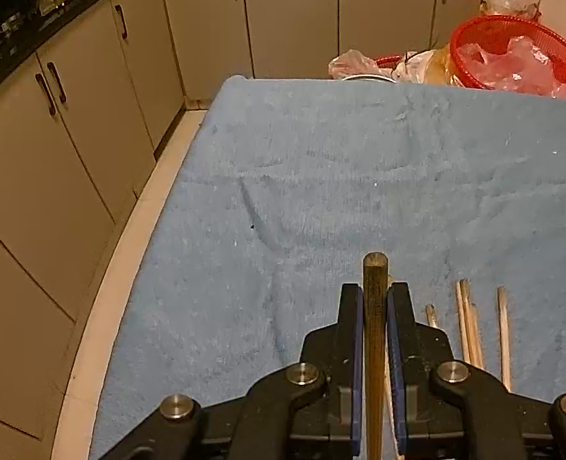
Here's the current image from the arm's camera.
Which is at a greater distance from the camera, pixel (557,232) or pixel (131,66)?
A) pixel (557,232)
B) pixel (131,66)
B
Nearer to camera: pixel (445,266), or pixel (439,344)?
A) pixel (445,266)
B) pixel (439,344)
B
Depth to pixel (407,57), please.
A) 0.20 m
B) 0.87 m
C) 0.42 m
B
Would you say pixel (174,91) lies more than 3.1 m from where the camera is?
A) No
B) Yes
A
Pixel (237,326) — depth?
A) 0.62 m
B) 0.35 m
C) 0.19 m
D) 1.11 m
B
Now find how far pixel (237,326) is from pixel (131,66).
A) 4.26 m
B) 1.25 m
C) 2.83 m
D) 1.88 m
B
